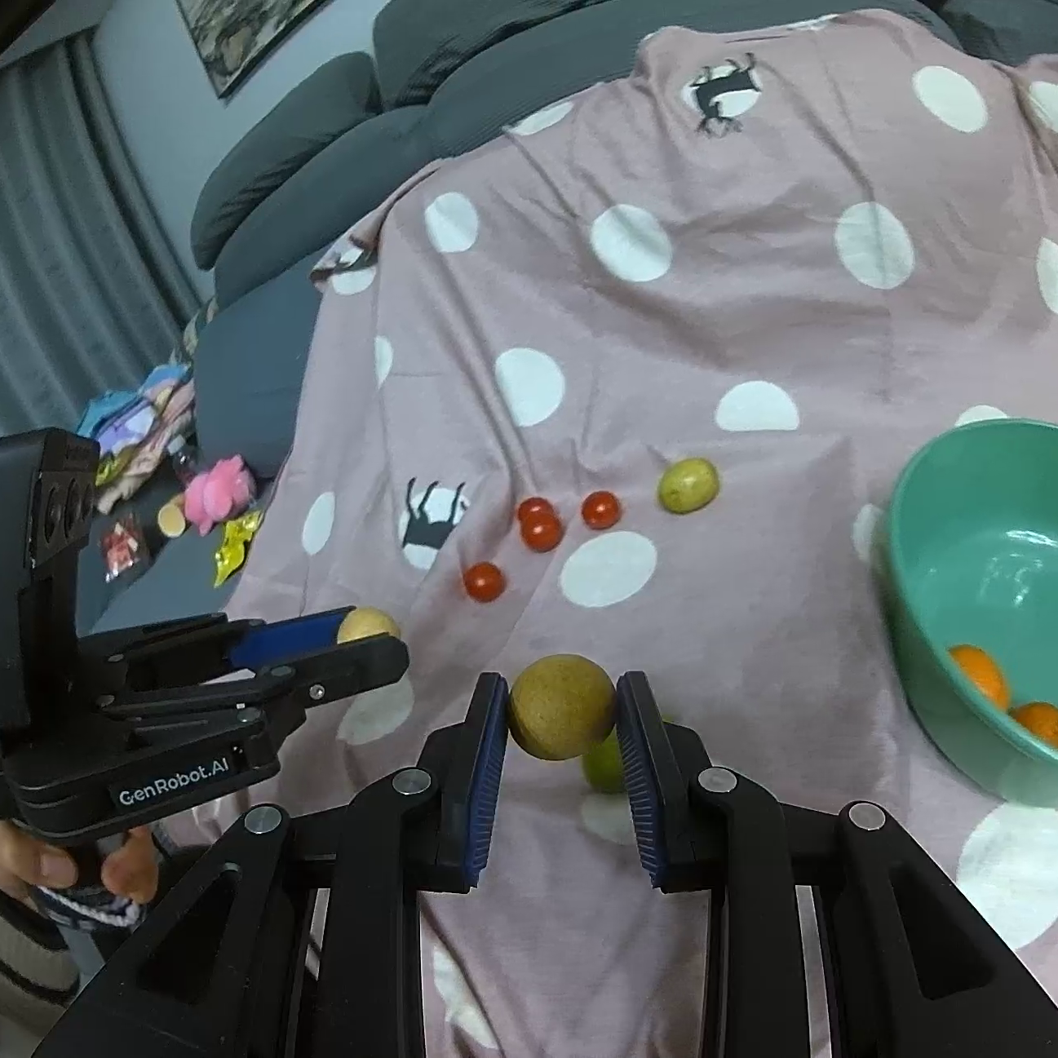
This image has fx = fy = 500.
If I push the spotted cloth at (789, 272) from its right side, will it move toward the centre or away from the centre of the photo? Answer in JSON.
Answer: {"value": "toward the centre"}
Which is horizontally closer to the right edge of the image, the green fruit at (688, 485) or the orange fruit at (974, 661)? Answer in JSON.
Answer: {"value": "the orange fruit"}
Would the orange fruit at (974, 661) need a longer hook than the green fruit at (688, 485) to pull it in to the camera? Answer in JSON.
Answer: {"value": "no"}
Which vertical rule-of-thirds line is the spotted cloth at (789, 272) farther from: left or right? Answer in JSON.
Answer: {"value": "left"}
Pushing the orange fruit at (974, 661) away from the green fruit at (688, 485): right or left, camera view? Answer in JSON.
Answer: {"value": "right"}
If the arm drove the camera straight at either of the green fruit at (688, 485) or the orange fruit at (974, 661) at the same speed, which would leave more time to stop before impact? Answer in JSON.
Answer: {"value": "the green fruit"}
